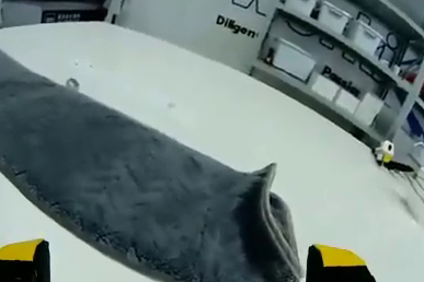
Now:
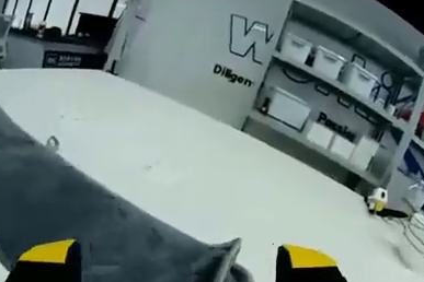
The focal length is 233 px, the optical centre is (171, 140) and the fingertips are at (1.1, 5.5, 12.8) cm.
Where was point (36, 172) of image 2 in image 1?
[60, 111]
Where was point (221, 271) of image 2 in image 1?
[264, 192]
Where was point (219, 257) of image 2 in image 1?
[258, 182]
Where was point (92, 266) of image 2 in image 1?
[136, 194]
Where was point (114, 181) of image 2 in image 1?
[142, 117]
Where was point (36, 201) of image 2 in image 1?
[64, 138]
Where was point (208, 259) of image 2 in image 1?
[247, 184]
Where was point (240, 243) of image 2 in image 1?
[275, 168]
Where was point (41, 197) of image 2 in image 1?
[68, 133]
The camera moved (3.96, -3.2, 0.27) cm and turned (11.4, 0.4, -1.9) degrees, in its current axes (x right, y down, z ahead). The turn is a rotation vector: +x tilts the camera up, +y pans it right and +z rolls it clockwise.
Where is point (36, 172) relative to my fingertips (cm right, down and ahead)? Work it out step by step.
In image 1: (60, 111)
Lens distortion: too large to triangulate
Depth by eye ≈ 28.0 cm
Right of the camera ≈ -18.7 cm
Down from the camera ≈ 4.4 cm
From the fingertips = (right, down, depth) - fingertips = (-18.7, 4.4, 28.0) - (1.1, 5.5, 12.8) = (-19.8, -1.1, 15.2) cm
Between the fingers? no
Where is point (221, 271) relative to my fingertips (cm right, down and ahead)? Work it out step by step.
In image 1: (264, 192)
Lens distortion: noticeable, but triangulation still works here
Without the rotation = (264, 192) rotated by (-11.4, -0.4, 1.9) degrees = (266, 247)
Parallax in x = 266 - 221 = 45 px
Pixels from centre = 266 - 171 = 95 px
Depth = (focal length · move right - pixels from centre · move ahead) / parallax = (233 · 3.96 - 95 · 0.27) / 45 = (922.68 - 25.65) / 45 = 897.03 / 45 = 19.9 cm
Right of the camera ≈ 4.9 cm
Down from the camera ≈ 12.9 cm
From the fingertips = (right, down, depth) - fingertips = (4.9, 12.9, 19.9) - (1.1, 5.5, 12.8) = (3.8, 7.4, 7.1) cm
Between the fingers? no
